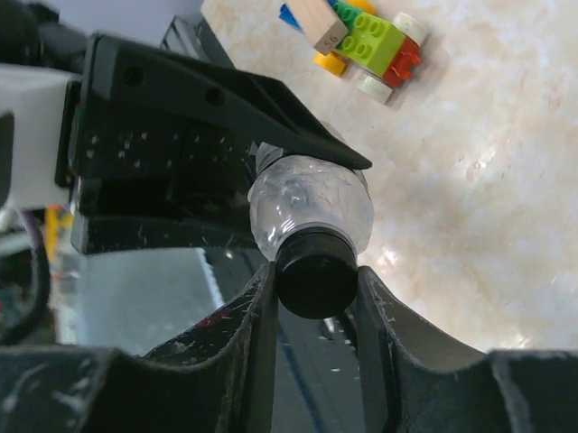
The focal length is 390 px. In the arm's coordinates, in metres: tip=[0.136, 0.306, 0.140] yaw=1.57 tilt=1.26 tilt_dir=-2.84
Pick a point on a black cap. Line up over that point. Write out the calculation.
Black cap: at (315, 259)
Spot straight below the gripper: (463, 294)
Error right in the image ≈ 0.012 m (as if seen from straight overhead; perspective puts the point's pixel left of the landing spot)
Error up in the image ≈ 0.002 m
Image right, in the arm's axes = (cos(yaw), sin(yaw)) = (cos(1.57), sin(1.57)) = (0.001, 1.000)
Image up, in the arm's axes = (-sin(yaw), cos(yaw)) = (-1.000, 0.001)
Move = error right × image right + error up × image up = 0.012 × (0.001, 1.000) + 0.002 × (-1.000, 0.001) = (-0.002, 0.012) m
Goal = tip + move = (0.136, 0.306) + (-0.002, 0.012) = (0.134, 0.318) m
Length of the move = √((-0.002)² + 0.012²) = 0.012 m
Lined up before moving (within 0.02 m)? 0.012 < 0.02, so yes
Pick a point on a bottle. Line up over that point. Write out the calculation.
Bottle: at (310, 202)
Spot straight below the gripper: (463, 294)
Error right in the image ≈ -0.005 m
Error up in the image ≈ 0.029 m
Image right, in the arm's axes = (cos(yaw), sin(yaw)) = (cos(1.57), sin(1.57)) = (0.001, 1.000)
Image up, in the arm's axes = (-sin(yaw), cos(yaw)) = (-1.000, 0.001)
Move = error right × image right + error up × image up = -0.005 × (0.001, 1.000) + 0.029 × (-1.000, 0.001) = (-0.029, -0.005) m
Goal = tip + move = (0.136, 0.306) + (-0.029, -0.005) = (0.107, 0.301) m
Length of the move = √((-0.029)² + (-0.005)²) = 0.029 m
Lined up before moving (within 0.02 m)? 0.029 ≥ 0.02, so no
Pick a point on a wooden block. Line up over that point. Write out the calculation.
Wooden block: at (323, 29)
Spot straight below the gripper: (463, 294)
Error right in the image ≈ -0.052 m
Error up in the image ≈ 0.179 m
Image right, in the arm's axes = (cos(yaw), sin(yaw)) = (cos(1.57), sin(1.57)) = (0.001, 1.000)
Image up, in the arm's axes = (-sin(yaw), cos(yaw)) = (-1.000, 0.001)
Move = error right × image right + error up × image up = -0.052 × (0.001, 1.000) + 0.179 × (-1.000, 0.001) = (-0.179, -0.052) m
Goal = tip + move = (0.136, 0.306) + (-0.179, -0.052) = (-0.043, 0.254) m
Length of the move = √((-0.179)² + (-0.052)²) = 0.186 m
Lined up before moving (within 0.02 m)? 0.186 ≥ 0.02, so no
